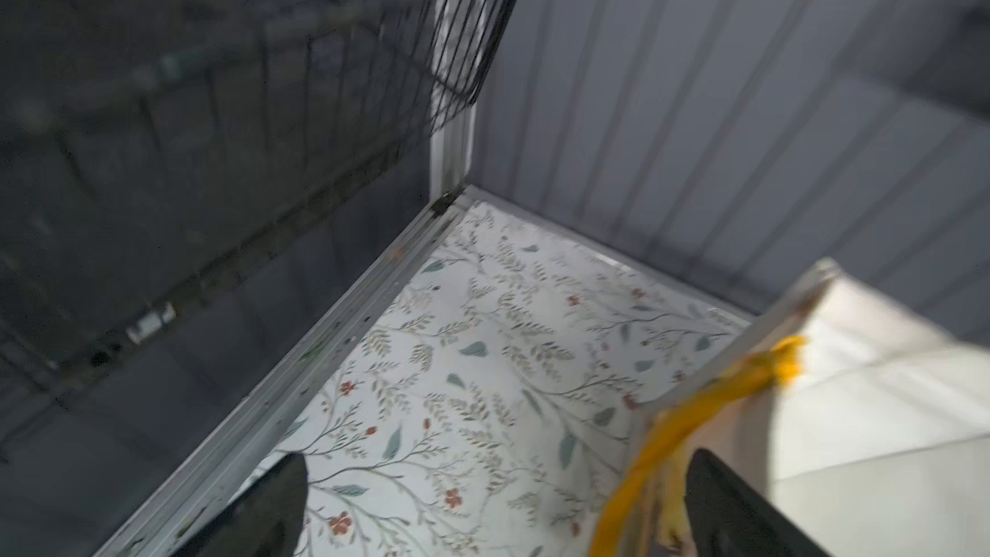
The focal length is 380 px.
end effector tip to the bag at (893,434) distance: 30.0 centimeters
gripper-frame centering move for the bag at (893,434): 25.5 centimeters to the right, then 11.7 centimeters down
